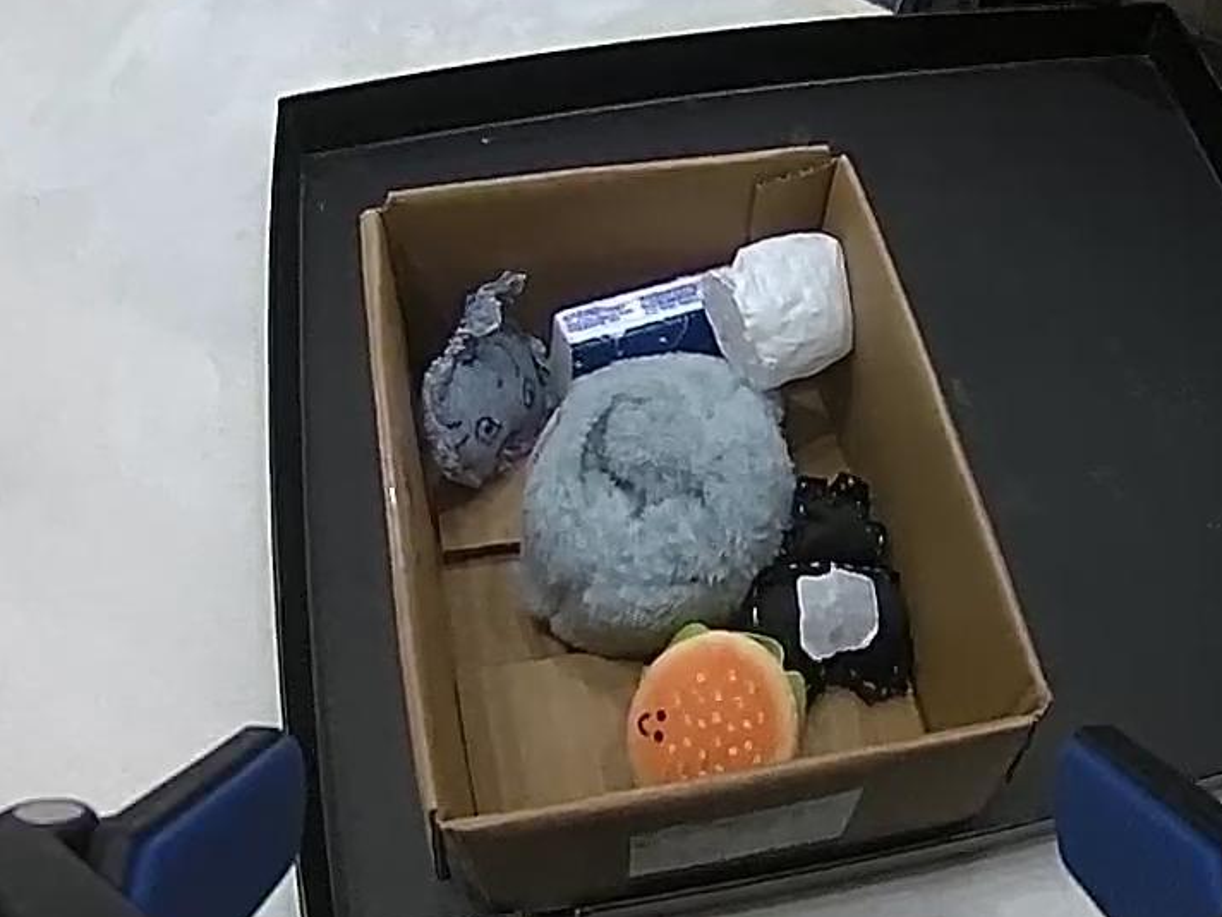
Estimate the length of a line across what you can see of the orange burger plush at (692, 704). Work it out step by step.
Physical span ≈ 5.0 cm
Edges: (629, 712), (806, 692)
Span in the image = √((806 - 629)² + (712 - 692)²) = 178 px
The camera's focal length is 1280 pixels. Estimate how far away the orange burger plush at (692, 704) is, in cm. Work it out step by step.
Distance from the camera = focal length · physical span / span in the image = 1280 · 5.0 / 178 = 36.0 cm
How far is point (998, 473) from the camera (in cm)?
45.1
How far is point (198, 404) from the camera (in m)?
0.461
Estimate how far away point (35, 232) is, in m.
0.514
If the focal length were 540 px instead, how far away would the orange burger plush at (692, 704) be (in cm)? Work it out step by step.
Distance from the camera = focal length · physical span / span in the image = 540 · 5.0 / 178 = 15.2 cm
